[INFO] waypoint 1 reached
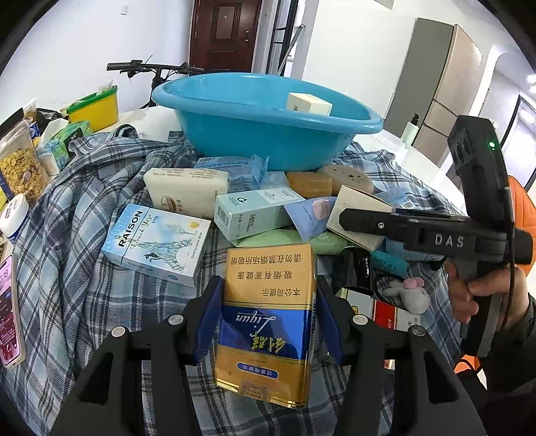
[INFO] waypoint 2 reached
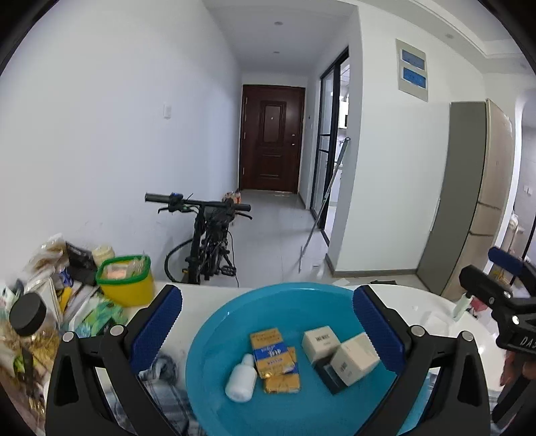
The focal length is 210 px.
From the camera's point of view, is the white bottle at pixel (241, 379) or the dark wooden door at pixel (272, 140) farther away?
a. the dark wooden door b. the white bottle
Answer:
a.
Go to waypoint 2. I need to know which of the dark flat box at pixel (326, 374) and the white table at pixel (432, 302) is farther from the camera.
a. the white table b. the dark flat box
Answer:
a.
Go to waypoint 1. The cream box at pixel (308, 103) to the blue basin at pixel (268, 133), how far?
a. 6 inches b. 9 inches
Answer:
a.
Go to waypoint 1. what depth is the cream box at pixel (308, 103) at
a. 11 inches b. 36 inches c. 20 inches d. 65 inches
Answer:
a.
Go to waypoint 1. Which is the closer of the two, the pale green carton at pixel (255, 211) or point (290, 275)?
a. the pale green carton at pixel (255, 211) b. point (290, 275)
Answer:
b.
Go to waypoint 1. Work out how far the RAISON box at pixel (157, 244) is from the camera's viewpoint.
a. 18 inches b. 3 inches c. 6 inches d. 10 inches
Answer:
c.
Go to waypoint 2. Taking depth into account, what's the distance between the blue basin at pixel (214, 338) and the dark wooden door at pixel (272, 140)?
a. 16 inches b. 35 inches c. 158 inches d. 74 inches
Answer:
c.
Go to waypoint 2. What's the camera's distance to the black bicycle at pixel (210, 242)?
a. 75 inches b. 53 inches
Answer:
b.
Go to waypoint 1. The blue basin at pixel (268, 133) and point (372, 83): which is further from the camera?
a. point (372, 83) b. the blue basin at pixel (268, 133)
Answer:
a.
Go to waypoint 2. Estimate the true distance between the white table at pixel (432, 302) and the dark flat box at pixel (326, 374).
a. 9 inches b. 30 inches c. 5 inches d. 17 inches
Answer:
d.
